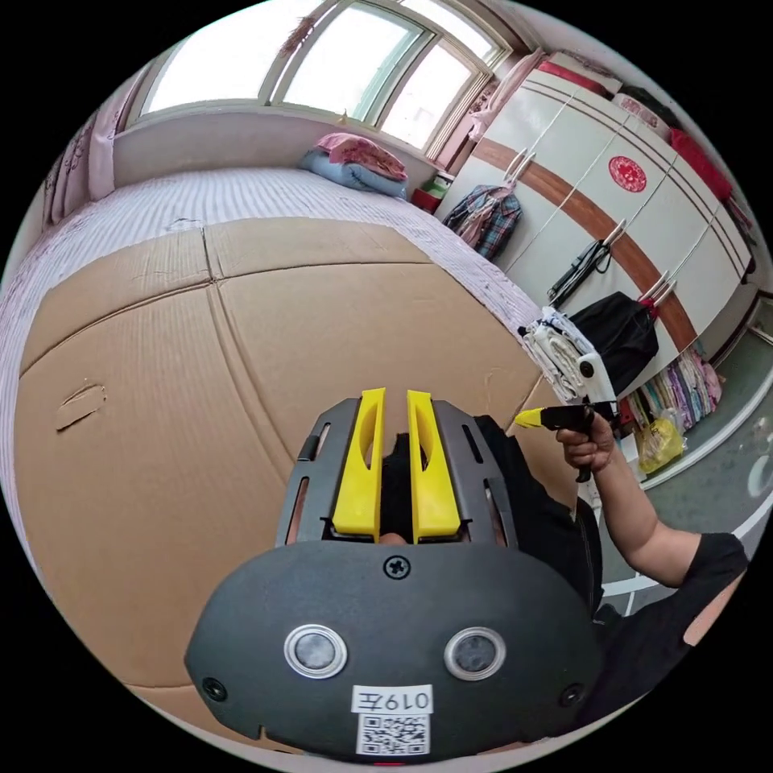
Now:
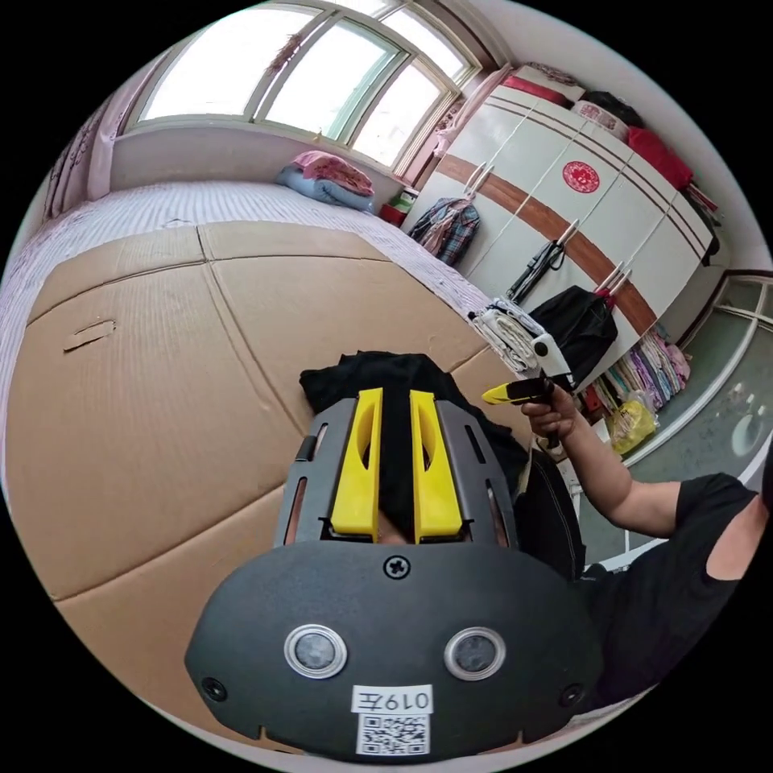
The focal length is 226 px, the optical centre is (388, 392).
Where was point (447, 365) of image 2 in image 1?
[508, 414]
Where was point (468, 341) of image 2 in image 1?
[523, 373]
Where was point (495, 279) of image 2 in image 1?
[537, 276]
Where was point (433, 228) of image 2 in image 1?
[471, 217]
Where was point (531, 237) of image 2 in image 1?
[576, 233]
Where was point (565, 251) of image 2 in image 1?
[611, 253]
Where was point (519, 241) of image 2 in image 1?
[563, 236]
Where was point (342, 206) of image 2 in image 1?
[374, 192]
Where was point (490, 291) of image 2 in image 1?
[533, 290]
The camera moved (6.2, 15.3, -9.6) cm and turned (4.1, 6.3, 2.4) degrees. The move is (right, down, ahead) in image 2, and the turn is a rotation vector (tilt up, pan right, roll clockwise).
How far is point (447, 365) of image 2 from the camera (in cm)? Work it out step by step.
Same point in image 1: (508, 414)
Lens distortion: too large to triangulate
Depth by eye ≈ 61.2 cm
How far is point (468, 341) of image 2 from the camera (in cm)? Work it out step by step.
Same point in image 1: (523, 373)
Lens distortion: too large to triangulate
Depth by eye ≈ 78.4 cm
